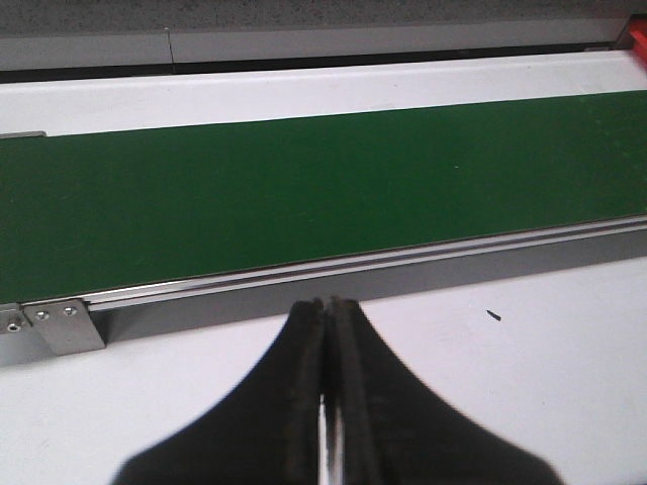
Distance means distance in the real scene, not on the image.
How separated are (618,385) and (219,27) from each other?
490mm

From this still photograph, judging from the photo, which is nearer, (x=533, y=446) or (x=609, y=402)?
(x=533, y=446)

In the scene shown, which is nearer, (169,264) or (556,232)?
(169,264)

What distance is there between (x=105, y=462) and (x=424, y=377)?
0.725 ft

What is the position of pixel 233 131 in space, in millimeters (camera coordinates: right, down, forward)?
(-76, -74, 415)

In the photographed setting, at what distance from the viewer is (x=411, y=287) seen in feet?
1.371

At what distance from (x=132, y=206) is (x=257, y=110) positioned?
21.9 cm

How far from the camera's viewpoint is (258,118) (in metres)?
0.528

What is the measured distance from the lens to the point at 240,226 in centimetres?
35.4

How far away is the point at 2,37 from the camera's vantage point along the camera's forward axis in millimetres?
488

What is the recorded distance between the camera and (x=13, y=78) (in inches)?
20.92

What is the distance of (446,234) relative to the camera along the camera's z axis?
36.6 centimetres

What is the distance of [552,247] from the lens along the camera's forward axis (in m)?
0.460

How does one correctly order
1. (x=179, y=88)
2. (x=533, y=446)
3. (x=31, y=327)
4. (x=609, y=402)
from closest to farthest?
1. (x=31, y=327)
2. (x=533, y=446)
3. (x=609, y=402)
4. (x=179, y=88)

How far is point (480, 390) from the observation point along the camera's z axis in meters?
0.367

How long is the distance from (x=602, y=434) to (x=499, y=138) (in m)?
0.243

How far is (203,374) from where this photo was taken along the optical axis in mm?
355

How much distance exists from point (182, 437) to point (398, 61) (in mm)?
610

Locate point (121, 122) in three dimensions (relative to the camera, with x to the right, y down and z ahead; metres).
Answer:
(-0.205, -0.098, 0.504)

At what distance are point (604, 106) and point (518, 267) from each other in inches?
7.25

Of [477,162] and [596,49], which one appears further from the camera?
[596,49]

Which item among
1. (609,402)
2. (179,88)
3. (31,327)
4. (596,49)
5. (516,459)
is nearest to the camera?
(516,459)

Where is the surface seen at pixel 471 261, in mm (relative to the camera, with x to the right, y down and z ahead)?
(131, 37, 441)
